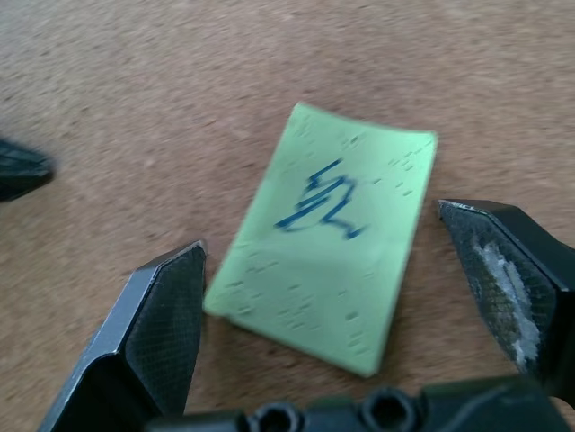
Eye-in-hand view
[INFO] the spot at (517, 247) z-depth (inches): 2.6
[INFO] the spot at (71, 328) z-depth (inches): 4.5
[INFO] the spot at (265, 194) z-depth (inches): 4.7
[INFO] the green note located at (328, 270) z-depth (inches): 4.2
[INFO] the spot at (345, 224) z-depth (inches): 4.4
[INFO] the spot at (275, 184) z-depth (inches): 4.8
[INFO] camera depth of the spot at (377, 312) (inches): 3.9
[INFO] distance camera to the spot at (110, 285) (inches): 4.6
